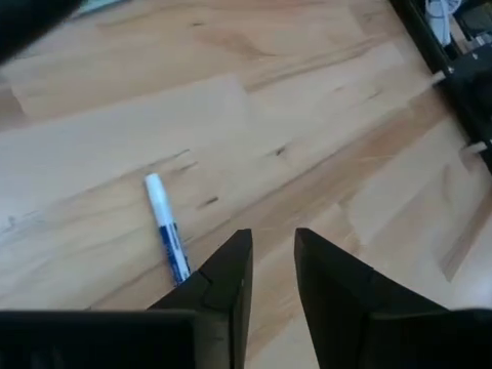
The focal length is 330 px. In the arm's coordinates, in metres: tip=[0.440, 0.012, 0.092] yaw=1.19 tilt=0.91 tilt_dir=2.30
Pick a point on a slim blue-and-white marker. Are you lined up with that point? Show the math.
Slim blue-and-white marker: at (165, 226)
Spot straight below the gripper: (177, 285)
Gap right in the image: about -0.011 m
Gap up in the image: about 0.032 m
Image right, in the arm's axes = (cos(yaw), sin(yaw)) = (cos(1.19), sin(1.19)) = (0.372, 0.928)
Image up, in the arm's axes = (-sin(yaw), cos(yaw)) = (-0.928, 0.372)
Move = gap right * image right + gap up * image up = -0.011 * (0.372, 0.928) + 0.032 * (-0.928, 0.372) = (-0.034, 0.002) m
Target = tip + move = (0.440, 0.012) + (-0.034, 0.002) = (0.406, 0.014) m
Distance to move = sqrt((-0.034)^2 + 0.002^2) = 0.034 m
Lined up (within 0.02 m)? 0.034 >= 0.02, so no
